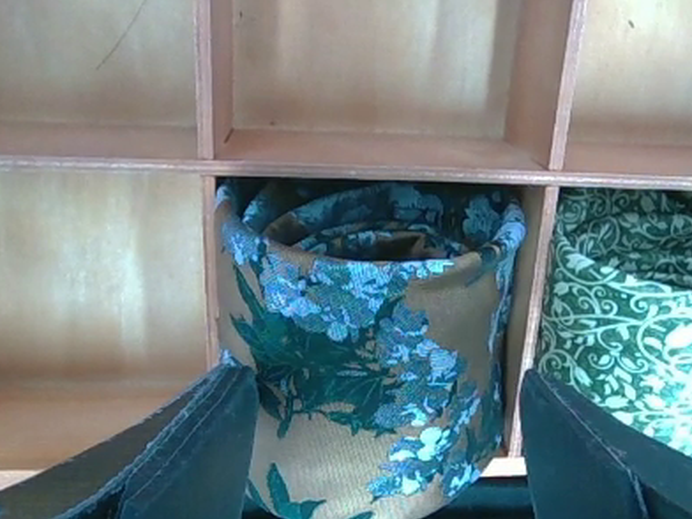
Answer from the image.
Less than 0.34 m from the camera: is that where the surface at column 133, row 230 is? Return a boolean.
true

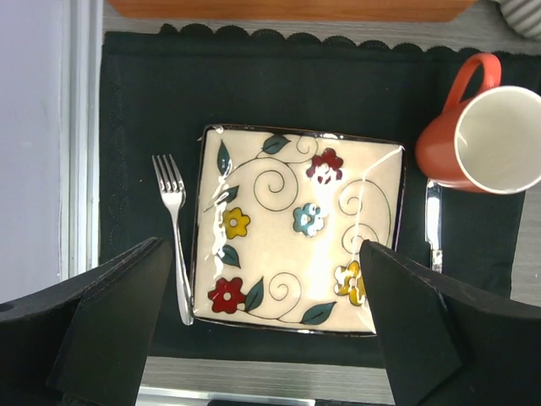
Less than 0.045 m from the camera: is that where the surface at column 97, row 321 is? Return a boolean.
false

